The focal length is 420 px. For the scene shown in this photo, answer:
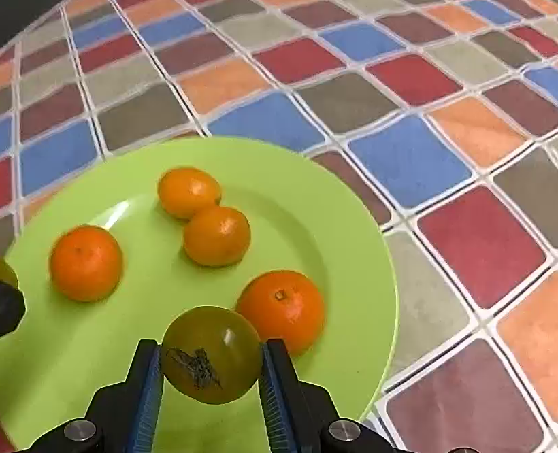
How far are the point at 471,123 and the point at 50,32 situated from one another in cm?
52.5

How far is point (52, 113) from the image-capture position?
337 mm

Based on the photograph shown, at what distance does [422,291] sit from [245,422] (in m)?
0.113

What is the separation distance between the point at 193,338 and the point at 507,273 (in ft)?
0.621

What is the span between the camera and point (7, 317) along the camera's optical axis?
0.364ft

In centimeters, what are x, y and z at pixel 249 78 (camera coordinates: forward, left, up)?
(34.2, 2.2, 12.6)

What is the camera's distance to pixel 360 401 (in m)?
0.161

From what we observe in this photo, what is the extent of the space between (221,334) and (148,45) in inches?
15.01

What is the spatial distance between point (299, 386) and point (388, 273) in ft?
0.364

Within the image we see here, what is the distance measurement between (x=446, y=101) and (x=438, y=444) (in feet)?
0.840

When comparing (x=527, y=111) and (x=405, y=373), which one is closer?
(x=405, y=373)

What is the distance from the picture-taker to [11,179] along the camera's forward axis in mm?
287

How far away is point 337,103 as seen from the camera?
313mm

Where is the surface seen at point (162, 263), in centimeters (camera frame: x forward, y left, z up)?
(22.4, 6.3, -2.0)

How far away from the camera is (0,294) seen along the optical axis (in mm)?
110

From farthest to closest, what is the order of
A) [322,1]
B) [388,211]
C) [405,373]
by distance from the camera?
[322,1], [388,211], [405,373]

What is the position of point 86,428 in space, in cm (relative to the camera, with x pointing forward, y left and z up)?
(7.3, 3.9, -4.2)

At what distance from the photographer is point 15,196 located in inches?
10.76

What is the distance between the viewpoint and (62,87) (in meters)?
0.366

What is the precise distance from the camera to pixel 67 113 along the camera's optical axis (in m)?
0.335

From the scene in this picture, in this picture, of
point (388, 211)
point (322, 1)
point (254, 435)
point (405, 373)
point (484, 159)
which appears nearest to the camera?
point (254, 435)

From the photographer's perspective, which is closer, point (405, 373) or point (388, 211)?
point (405, 373)
